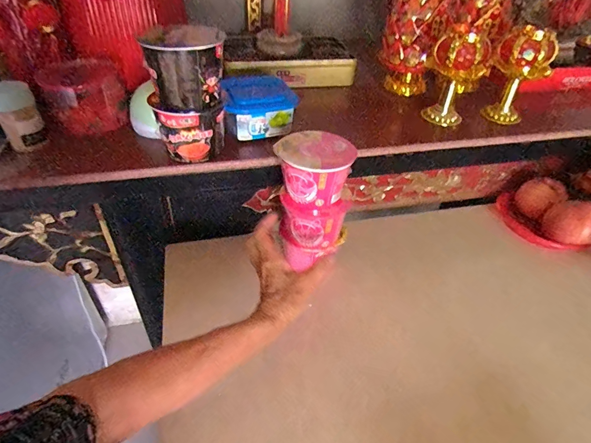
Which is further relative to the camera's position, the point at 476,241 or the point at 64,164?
the point at 476,241

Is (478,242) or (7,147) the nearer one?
(7,147)

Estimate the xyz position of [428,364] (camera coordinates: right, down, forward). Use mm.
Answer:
(170, 182, 475)

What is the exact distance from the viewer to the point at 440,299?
0.57m

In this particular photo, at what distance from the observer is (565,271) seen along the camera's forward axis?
0.60 metres

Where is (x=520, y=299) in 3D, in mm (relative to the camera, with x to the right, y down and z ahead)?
(349, 122, 578)

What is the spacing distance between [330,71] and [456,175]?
30.9 cm

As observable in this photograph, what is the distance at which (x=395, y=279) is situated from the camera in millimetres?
588

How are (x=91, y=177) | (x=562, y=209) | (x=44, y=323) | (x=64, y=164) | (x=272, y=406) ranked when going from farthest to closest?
1. (x=44, y=323)
2. (x=562, y=209)
3. (x=64, y=164)
4. (x=91, y=177)
5. (x=272, y=406)

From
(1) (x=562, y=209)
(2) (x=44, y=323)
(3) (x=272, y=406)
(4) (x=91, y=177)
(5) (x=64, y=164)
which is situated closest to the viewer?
(3) (x=272, y=406)

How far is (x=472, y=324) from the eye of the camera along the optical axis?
537 mm

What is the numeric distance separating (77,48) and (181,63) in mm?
285

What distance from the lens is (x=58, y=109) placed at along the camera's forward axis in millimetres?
509

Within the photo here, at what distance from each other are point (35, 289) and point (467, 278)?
1148mm

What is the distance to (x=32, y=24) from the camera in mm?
527

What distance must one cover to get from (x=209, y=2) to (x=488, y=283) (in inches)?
34.69

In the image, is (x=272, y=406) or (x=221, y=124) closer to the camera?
(x=272, y=406)

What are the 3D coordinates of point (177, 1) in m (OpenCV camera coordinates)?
(-0.198, -0.372, 0.629)

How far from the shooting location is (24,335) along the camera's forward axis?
3.723ft

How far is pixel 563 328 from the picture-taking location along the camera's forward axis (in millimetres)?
542

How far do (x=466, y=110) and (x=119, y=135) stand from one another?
661 mm

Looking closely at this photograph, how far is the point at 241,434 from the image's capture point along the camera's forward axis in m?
0.40

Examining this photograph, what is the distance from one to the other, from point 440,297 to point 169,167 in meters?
0.44
